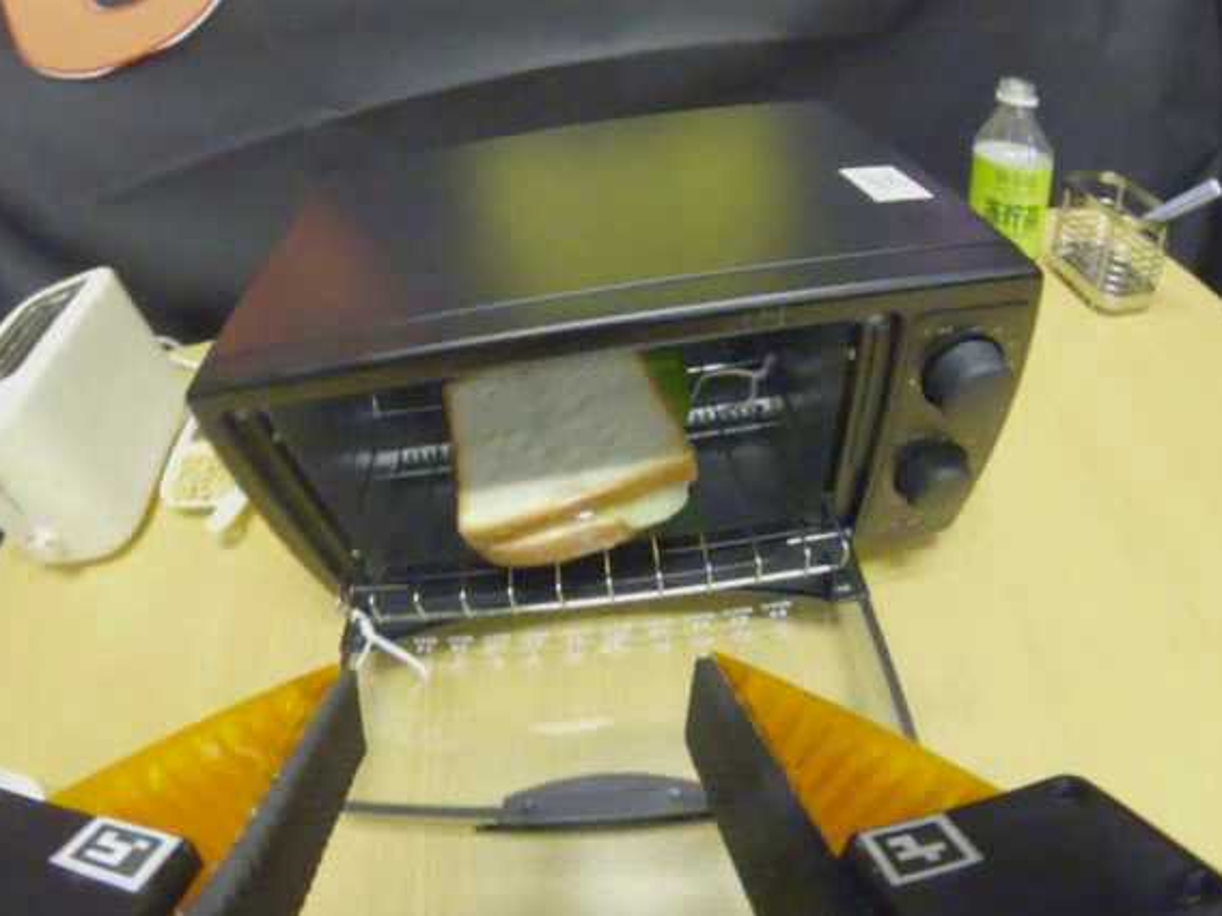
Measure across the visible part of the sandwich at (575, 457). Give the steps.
Actual size ≈ 10.4 cm
Opposite edges: (456, 474), (689, 441)
Size in the image = √((689 - 456)² + (474 - 441)²) = 235 px
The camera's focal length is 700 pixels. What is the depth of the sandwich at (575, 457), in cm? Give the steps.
Distance from the camera = focal length · actual size / size in the image = 700 · 10.4 / 235 = 31.0 cm
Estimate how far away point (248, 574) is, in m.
0.434
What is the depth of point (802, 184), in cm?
28.3
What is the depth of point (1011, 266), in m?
0.208
